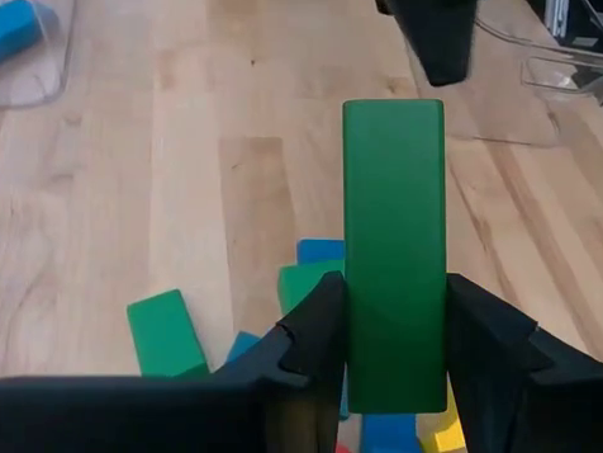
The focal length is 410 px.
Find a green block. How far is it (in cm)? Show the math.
Position in the image: (394, 237)
Opposite edges: (393, 99), (396, 412)
Span in the image = √((396 - 393)² + (412 - 99)²) = 313 px
Real span ≈ 7.2 cm
Distance from the camera = focal length × real span / span in the image = 410 × 7.2 / 313 = 9.4 cm
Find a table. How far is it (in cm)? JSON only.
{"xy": [109, 187], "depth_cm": 26.9}
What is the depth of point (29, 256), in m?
0.234
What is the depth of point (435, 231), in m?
0.094
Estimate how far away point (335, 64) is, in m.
0.392
